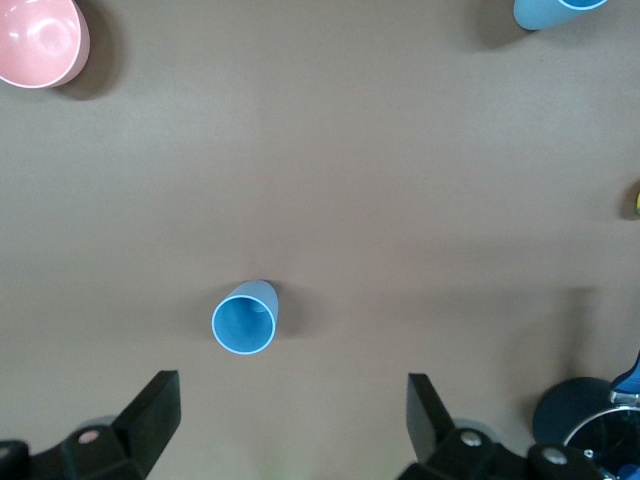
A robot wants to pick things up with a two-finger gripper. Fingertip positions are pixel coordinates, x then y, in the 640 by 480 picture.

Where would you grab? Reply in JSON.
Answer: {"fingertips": [[217, 298], [280, 328]]}

